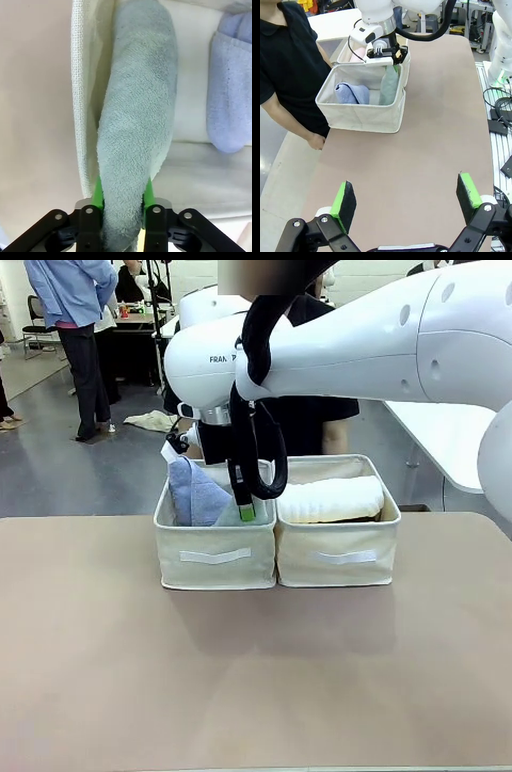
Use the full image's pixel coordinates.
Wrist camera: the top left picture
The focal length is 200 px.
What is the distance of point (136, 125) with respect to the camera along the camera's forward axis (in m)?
0.129

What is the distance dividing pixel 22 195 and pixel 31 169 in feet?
0.312

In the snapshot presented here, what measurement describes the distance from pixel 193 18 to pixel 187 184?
20.1 centimetres

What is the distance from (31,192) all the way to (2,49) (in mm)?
287

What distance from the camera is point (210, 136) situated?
10.60 inches

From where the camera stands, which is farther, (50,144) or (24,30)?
(50,144)

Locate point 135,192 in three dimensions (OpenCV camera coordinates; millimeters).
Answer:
(6, 39, 115)

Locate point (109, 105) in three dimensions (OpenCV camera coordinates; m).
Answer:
(-0.011, -0.014, 0.136)

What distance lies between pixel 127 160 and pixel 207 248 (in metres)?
0.068

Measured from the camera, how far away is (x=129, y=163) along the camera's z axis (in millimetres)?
120

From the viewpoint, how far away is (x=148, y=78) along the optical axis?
14.1 cm

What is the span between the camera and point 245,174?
240mm

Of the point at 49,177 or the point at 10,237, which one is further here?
the point at 10,237

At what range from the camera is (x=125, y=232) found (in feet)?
0.340

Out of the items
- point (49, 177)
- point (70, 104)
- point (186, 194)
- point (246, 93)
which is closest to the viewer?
point (246, 93)

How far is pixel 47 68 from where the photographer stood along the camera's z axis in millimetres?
257

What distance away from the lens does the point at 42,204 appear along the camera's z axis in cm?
39.3
